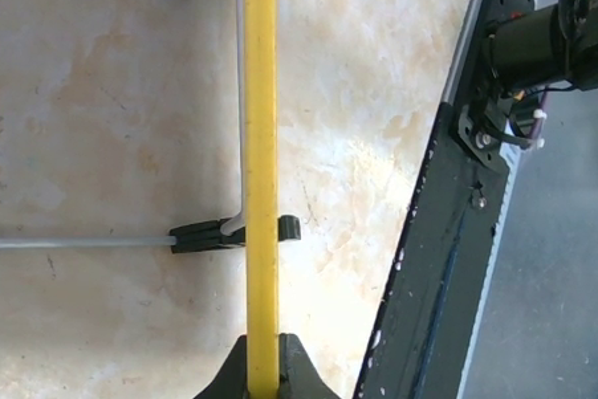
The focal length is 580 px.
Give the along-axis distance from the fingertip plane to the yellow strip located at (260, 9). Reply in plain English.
It's 1.8 centimetres.
